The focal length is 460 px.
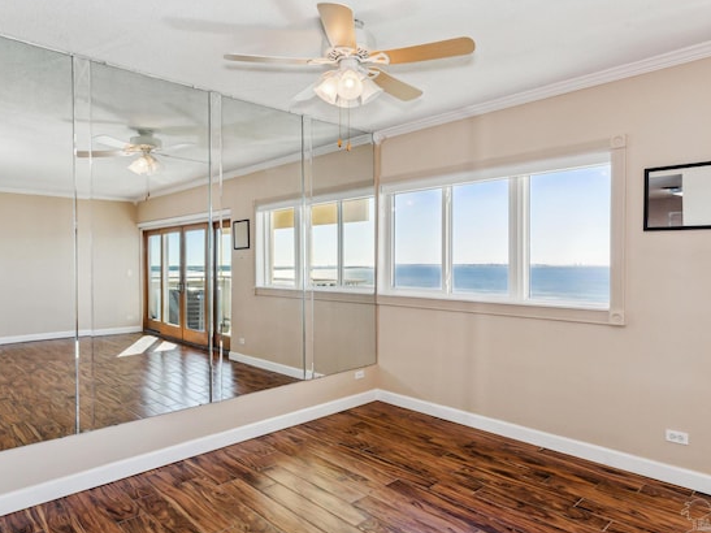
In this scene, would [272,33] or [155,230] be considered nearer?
[272,33]

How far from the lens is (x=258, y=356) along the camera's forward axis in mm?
3862

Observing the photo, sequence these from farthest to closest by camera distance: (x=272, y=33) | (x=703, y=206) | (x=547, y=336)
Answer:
(x=547, y=336)
(x=703, y=206)
(x=272, y=33)

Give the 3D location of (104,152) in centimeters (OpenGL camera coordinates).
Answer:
(-162, 74, -289)

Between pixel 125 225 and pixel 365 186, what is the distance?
2.38 m

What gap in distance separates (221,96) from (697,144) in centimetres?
327

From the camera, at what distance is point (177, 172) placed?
3.32 m

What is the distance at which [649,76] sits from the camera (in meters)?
3.09

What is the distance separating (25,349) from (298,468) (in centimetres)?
192

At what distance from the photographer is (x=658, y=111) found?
10.1 ft

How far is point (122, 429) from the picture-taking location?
9.80ft

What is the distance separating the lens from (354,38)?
2195mm

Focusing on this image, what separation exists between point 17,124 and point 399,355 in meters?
3.58

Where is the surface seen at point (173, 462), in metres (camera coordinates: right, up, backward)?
(-1.31, -1.40, -3.22)

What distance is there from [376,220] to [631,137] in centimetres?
229

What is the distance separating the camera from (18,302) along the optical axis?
2.70 metres

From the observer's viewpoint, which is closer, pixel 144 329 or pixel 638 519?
pixel 638 519

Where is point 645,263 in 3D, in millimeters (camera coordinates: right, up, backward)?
(1933, 22, -3134)

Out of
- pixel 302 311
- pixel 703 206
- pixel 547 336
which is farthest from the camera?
pixel 302 311

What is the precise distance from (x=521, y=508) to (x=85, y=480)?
2685mm

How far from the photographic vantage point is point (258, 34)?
2.56 m

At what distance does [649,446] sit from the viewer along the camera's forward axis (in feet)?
10.3

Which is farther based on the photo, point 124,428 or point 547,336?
point 547,336
